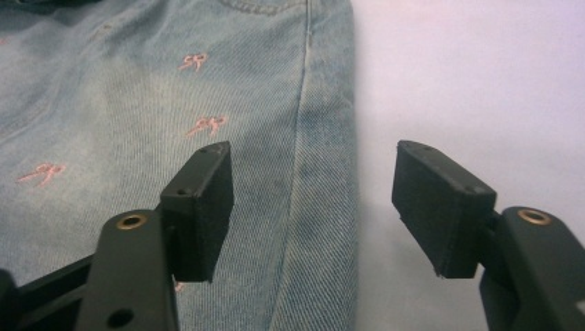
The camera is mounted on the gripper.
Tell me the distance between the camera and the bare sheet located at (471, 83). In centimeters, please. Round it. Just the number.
14
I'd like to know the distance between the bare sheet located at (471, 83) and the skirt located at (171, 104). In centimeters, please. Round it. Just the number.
15
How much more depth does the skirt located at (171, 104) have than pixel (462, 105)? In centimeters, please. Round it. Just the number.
2
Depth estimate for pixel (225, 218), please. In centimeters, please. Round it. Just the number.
9
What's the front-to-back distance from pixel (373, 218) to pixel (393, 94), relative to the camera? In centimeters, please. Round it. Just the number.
4
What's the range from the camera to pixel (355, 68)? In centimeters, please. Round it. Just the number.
16
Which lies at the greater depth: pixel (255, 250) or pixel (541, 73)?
pixel (541, 73)
